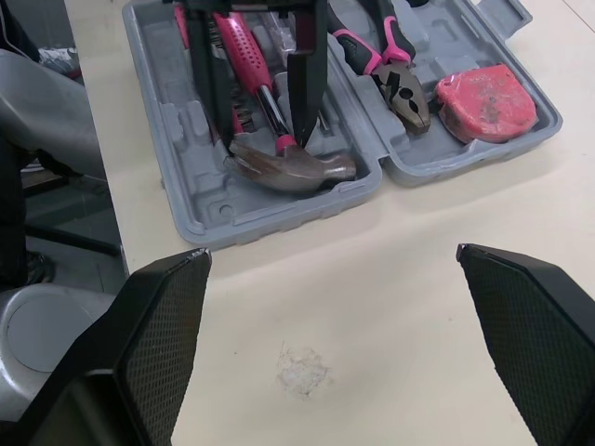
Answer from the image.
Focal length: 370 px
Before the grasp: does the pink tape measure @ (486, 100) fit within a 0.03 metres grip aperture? No.
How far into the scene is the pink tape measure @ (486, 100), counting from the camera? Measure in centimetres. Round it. ~23 centimetres.
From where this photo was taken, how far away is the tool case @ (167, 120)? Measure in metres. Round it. ~0.23 metres.
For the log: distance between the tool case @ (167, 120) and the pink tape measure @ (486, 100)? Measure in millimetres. ~203 millimetres.
